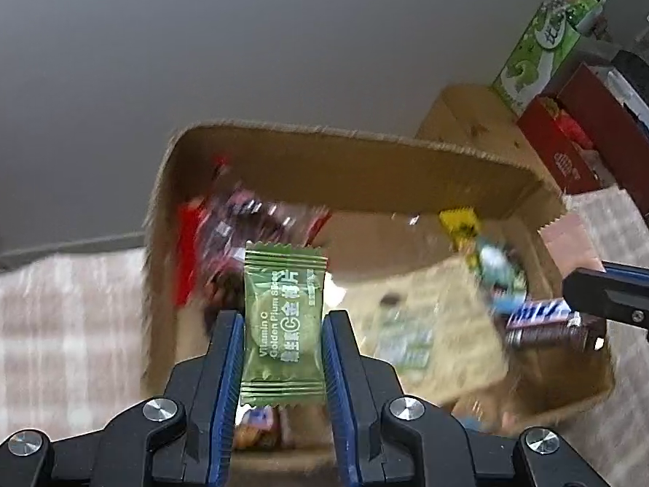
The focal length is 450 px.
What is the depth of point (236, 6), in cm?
57.9
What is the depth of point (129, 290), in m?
0.243
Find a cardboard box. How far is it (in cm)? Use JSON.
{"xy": [625, 149], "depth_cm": 66.6}
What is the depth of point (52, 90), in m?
0.588
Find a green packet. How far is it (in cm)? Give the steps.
Position in the image: (281, 278)
Edges: (282, 403), (284, 245)
Size in pixels = √((284 − 282)² + (403 − 245)²) = 158 px
True size ≈ 4.6 cm
Depth = focal length × true size / size in pixels = 450 × 4.6 / 158 = 13.1 cm
